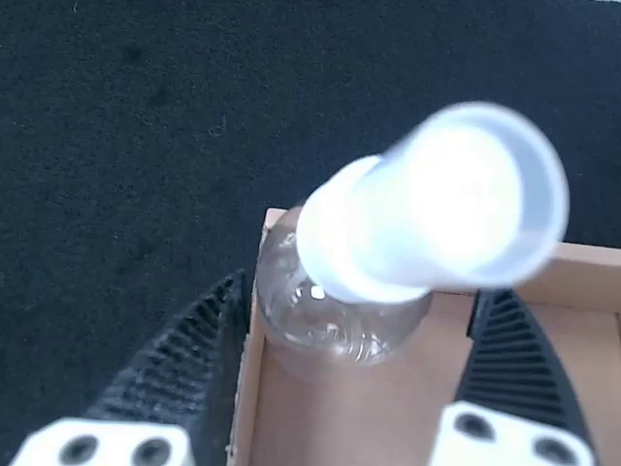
Estimate the true distance between pixel (181,73) and the cardboard box at (388,418). No need to be exact.
18 cm.

Estimate the distance between the camera and the cardboard box at (388,418). No need to be exact.
16 cm.

How distant is pixel (607,385) from pixel (203,347)? No need to be exact.
16 cm.

Pixel (203,347) — depth? No need to be exact.
10 cm.

Please tell me the depth of pixel (224,209) as seen from the camera. No need to be exact.
19 cm.

